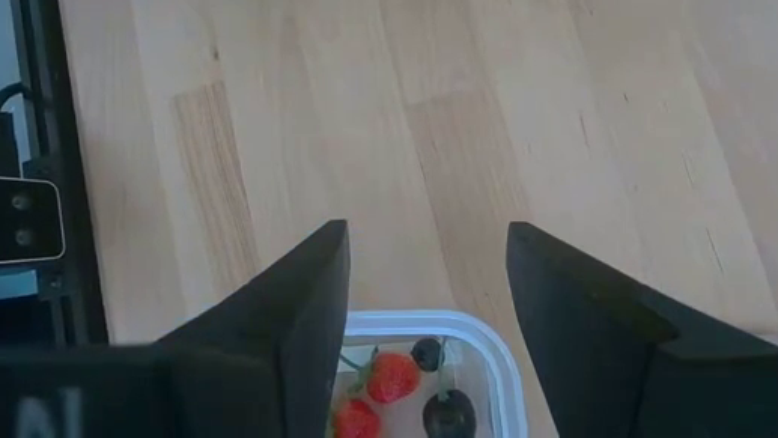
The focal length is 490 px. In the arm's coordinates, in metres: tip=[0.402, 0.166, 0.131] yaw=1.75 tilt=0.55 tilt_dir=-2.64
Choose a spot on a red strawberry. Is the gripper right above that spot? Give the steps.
Red strawberry: pixel (393, 372)
Where the gripper would land: (466, 248)
Error right in the image ≈ -0.035 m
Error up in the image ≈ -0.058 m
Image right, in the arm's axes = (cos(yaw), sin(yaw)) = (cos(1.75), sin(1.75)) = (-0.178, 0.984)
Image up, in the arm's axes = (-sin(yaw), cos(yaw)) = (-0.984, -0.178)
Move = error right * image right + error up * image up = -0.035 * (-0.178, 0.984) + (-0.058) * (-0.984, -0.178) = (0.063, -0.024) m
Target = tip + move = (0.402, 0.166) + (0.063, -0.024) = (0.465, 0.142) m
Length of the move = sqrt(0.063^2 + (-0.024)^2) = 0.067 m
Lined up (within 0.02 m)? 0.067 >= 0.02, so no
